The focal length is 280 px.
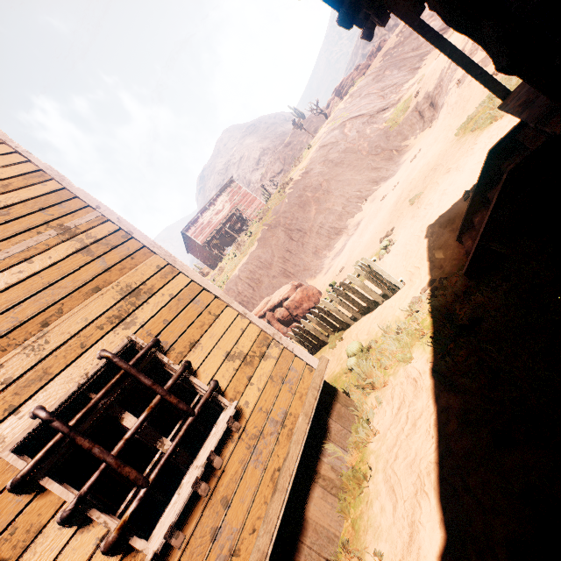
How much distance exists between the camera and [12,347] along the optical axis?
2.74 metres

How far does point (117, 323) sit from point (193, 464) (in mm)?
1781

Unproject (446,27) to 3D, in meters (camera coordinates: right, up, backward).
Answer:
(15.97, 24.31, -26.97)

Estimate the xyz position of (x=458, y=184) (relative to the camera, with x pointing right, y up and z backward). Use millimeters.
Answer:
(4351, 2353, -6875)

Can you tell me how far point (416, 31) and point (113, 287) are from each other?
636 centimetres

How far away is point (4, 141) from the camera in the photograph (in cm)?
407

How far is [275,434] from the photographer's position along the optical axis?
3.43 metres

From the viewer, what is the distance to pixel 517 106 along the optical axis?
4.07m

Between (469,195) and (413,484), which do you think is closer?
(413,484)

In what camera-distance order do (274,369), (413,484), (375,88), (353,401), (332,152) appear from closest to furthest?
(413,484)
(274,369)
(353,401)
(332,152)
(375,88)

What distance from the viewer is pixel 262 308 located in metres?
13.5

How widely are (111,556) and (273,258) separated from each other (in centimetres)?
1686

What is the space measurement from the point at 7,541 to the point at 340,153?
2290cm

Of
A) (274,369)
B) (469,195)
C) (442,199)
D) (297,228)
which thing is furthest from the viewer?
(297,228)

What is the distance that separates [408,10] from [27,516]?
7974 mm

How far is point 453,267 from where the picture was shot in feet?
15.7

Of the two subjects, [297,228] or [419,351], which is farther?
[297,228]

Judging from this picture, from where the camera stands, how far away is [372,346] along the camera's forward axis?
5.35m

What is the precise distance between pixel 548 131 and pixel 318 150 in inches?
874

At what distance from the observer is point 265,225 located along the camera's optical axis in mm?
21016

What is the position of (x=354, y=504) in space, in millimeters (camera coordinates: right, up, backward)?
(878, -2656, -3326)

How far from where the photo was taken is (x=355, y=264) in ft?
35.7
